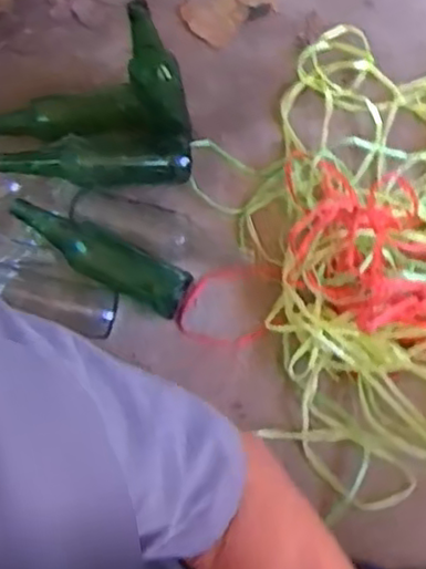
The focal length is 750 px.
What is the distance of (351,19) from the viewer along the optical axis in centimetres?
113.3

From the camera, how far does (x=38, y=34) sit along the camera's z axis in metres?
1.225

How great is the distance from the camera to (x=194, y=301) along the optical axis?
39.83 inches

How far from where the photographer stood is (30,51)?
1221 millimetres

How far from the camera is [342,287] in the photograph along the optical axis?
908mm

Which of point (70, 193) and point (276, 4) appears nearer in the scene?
point (70, 193)

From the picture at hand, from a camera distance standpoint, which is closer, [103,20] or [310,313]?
[310,313]

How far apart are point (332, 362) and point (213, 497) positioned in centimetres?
59.1

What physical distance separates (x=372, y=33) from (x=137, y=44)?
37.8 cm

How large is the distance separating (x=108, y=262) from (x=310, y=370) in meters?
0.288

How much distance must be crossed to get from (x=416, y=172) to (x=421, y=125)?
3.08 inches

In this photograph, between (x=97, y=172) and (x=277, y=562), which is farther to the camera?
(x=97, y=172)

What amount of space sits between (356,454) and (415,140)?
44.3 cm

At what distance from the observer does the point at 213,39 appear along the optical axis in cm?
119.8

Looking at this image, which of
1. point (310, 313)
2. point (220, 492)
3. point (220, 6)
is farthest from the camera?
point (220, 6)

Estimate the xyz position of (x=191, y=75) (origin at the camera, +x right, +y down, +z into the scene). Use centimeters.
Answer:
(-3.1, -31.9, 116.7)

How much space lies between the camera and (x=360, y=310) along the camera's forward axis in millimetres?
887

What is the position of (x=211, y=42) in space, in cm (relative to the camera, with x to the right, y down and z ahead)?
(-0.1, -37.9, 119.5)

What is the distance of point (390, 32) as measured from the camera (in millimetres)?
1125

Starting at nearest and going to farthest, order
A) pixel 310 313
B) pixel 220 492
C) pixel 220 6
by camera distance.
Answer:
pixel 220 492, pixel 310 313, pixel 220 6

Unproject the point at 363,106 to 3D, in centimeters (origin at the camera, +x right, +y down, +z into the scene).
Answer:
(21.8, -25.7, 108.1)

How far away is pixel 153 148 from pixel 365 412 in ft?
1.495

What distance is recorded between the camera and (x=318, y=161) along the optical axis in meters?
1.024
